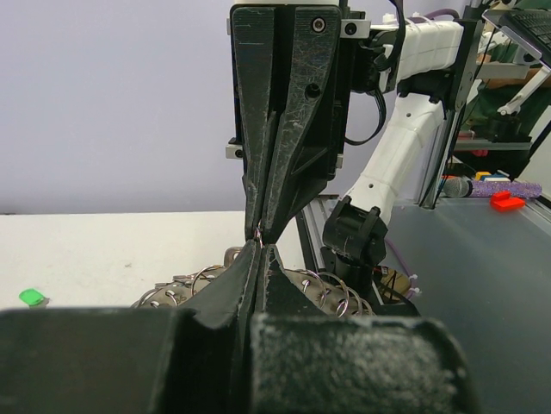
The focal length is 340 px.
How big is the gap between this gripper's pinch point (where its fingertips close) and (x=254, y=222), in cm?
1.8

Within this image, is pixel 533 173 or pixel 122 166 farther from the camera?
pixel 533 173

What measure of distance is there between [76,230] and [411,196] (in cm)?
75.5

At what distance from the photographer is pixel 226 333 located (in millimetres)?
48

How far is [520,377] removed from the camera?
430 millimetres

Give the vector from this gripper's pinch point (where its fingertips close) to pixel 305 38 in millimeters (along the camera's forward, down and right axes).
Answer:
(20, -104, 21)

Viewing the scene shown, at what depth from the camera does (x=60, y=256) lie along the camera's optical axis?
0.62m

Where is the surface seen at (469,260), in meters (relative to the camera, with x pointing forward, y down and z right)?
(0.632, 0.094, 0.369)

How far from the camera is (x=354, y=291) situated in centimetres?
52.8

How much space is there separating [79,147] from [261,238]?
0.71 m

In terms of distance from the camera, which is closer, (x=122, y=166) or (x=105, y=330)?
(x=105, y=330)

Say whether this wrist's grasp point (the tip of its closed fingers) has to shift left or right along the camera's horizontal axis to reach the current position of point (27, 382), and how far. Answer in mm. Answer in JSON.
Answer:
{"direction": "left", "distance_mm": 17}

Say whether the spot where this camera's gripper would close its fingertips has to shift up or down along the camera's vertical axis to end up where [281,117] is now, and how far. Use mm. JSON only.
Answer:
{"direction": "up", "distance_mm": 65}

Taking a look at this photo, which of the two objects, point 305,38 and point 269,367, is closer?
point 269,367

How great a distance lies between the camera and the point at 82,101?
67.6 centimetres

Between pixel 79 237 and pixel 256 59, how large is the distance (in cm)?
63.9

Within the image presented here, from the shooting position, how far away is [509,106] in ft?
3.90

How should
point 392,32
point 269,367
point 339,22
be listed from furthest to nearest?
point 392,32 > point 339,22 > point 269,367

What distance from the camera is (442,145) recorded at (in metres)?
0.73

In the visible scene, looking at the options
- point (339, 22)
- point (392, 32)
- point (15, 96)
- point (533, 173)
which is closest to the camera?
point (339, 22)

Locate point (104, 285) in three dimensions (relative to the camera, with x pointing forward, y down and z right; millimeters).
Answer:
(556, 124, -280)

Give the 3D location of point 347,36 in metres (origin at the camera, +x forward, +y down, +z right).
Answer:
(0.184, -0.095, 0.040)

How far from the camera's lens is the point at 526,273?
604 millimetres

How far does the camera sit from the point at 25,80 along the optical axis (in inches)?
25.62

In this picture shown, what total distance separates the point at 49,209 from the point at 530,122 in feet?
5.33

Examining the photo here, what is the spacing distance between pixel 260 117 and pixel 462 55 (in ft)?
1.33

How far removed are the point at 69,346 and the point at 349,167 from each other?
0.80 metres
